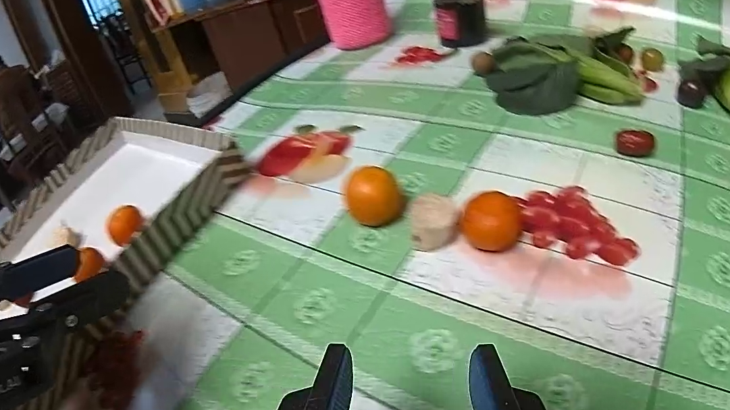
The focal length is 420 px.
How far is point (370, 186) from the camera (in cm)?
22.7
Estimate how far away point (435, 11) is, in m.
0.40
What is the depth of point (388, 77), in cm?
38.9
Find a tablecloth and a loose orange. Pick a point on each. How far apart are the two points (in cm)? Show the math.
Tablecloth: at (536, 354), depth ≈ 17.0 cm
Loose orange: at (374, 195), depth ≈ 22.7 cm
Difference in the image plane ≈ 10.5 cm
Depth difference = 22.7 - 17.0 = 5.7 cm
Straight-line distance = √(difference in the image plane² + depth difference²) = √(10.5² + 5.7²) = 11.9 cm
